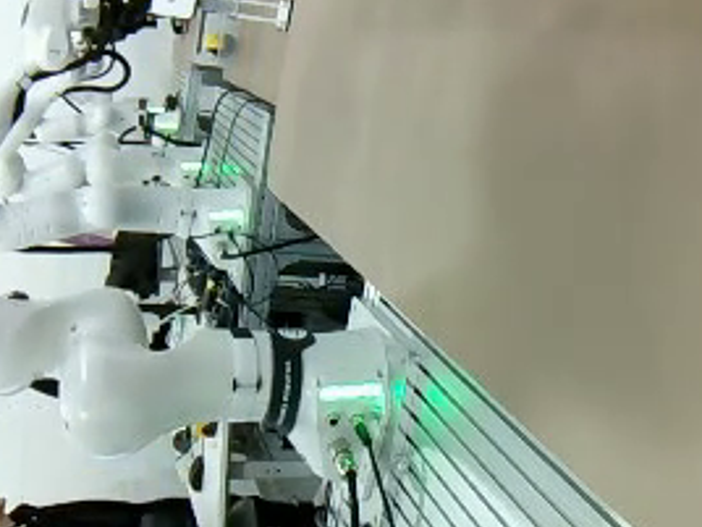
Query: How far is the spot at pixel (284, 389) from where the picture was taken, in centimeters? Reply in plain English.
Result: From where the picture was taken, the spot at pixel (284, 389) is about 116.5cm away.
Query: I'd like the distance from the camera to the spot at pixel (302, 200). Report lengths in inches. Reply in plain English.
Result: Seen from the camera, the spot at pixel (302, 200) lies at a depth of 42.8in.
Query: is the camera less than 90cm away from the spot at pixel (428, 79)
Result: yes
